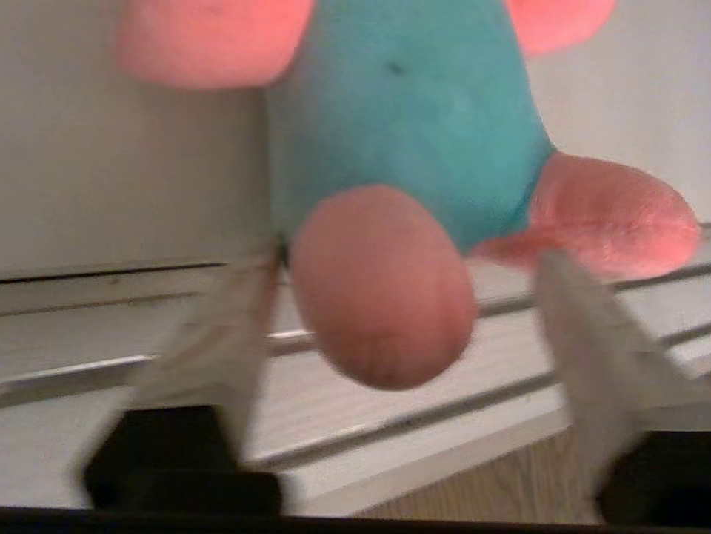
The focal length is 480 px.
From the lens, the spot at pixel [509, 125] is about 16.2 cm away.
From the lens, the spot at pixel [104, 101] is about 18.0 cm away.
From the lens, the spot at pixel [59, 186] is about 17.1 cm away.
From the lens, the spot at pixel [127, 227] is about 18.2 cm away.
